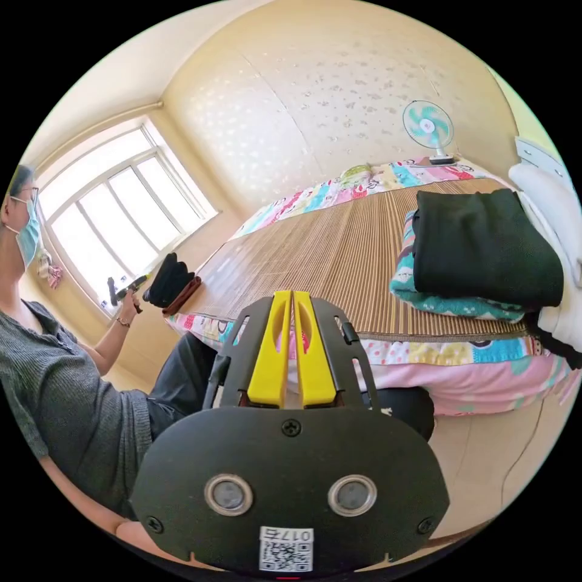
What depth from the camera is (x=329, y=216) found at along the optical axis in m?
0.673

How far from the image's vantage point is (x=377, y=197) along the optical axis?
23.24 inches

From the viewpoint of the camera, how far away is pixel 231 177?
1.534 meters

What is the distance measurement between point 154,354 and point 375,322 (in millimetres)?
1795

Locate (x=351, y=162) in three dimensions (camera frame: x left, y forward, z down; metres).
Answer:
(-0.454, 1.012, -1.024)

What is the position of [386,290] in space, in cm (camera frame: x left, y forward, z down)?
(-18.6, 30.4, -1.3)

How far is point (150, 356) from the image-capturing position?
120.0cm

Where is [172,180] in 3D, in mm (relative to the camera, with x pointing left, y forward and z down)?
(1392, 1408, -1363)

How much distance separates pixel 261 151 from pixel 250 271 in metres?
1.345

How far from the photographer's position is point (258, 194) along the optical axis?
1.593 m

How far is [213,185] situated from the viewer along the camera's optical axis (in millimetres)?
1634

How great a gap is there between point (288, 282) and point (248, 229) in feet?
3.211

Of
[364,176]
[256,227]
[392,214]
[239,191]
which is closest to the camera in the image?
[392,214]

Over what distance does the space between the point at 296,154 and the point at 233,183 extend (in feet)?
2.736

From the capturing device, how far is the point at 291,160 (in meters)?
1.187

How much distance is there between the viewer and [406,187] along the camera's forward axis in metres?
0.545

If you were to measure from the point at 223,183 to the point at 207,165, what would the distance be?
1.052ft

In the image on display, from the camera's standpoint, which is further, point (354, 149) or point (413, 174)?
point (354, 149)

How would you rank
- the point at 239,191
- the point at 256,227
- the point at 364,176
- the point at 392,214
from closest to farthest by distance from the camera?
the point at 392,214 → the point at 364,176 → the point at 256,227 → the point at 239,191

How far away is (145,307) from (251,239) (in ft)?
3.891

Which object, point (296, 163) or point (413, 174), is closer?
point (413, 174)

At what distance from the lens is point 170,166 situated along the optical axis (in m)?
1.313

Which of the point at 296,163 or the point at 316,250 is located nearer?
the point at 316,250
